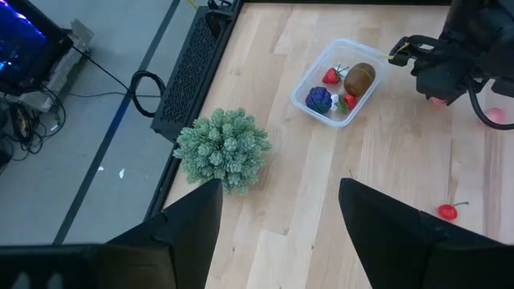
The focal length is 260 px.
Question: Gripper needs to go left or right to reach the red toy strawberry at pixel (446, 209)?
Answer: right

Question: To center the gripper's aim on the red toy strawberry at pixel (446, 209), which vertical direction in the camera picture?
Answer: down

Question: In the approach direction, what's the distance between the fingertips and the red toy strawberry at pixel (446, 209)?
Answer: roughly 24.0 centimeters

